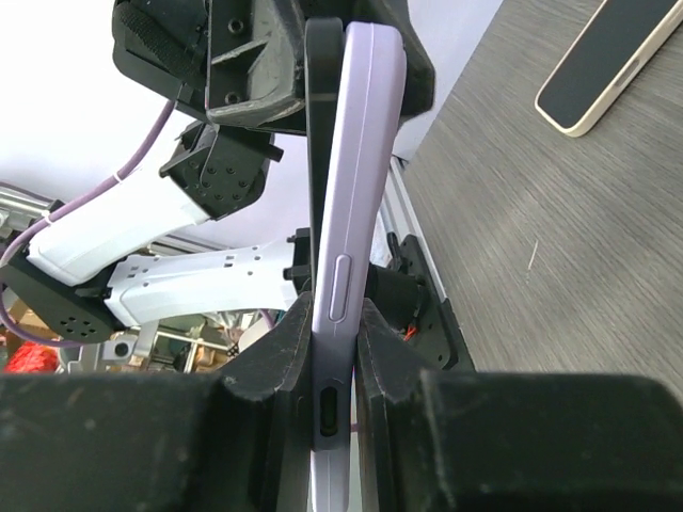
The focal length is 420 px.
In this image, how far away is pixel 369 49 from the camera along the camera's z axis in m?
0.078

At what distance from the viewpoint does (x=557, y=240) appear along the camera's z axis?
312 millimetres

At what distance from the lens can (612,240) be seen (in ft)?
0.882

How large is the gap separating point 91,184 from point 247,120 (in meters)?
0.614

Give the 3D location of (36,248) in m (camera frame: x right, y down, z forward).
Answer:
(-0.273, -0.007, 0.368)

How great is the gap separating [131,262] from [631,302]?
1.423 feet

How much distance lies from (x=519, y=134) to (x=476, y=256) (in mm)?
121

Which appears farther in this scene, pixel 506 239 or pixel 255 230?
pixel 255 230

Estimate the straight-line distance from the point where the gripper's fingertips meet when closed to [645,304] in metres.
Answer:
0.197

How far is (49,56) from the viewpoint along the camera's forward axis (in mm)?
551

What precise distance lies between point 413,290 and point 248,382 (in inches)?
14.90

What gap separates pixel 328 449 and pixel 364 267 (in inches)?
1.96

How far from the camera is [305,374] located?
9.0 centimetres

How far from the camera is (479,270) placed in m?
0.390

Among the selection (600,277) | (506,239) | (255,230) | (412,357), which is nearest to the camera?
(412,357)

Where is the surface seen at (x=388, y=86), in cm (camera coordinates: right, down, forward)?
(0.9, -3.2, 7.9)

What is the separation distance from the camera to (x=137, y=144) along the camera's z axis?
63.4 centimetres

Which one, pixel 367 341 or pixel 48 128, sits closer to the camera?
pixel 367 341

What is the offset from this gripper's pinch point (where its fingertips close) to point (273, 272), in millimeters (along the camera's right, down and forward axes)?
(-63, -2, 248)

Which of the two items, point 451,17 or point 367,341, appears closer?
point 367,341

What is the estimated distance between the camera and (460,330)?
1.276ft

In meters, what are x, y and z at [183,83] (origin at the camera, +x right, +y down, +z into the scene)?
(-0.104, -0.112, 0.270)

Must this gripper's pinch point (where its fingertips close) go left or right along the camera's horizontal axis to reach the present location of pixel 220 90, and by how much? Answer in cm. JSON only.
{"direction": "left", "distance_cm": 5.1}

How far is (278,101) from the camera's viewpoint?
15.0 cm

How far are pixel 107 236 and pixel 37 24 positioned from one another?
1.233ft

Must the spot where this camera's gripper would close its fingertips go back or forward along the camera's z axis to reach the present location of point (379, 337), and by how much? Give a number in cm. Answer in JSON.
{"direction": "back", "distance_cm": 5.0}

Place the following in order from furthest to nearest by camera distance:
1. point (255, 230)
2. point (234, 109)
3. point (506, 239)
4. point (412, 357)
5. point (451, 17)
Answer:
point (255, 230) → point (451, 17) → point (506, 239) → point (234, 109) → point (412, 357)
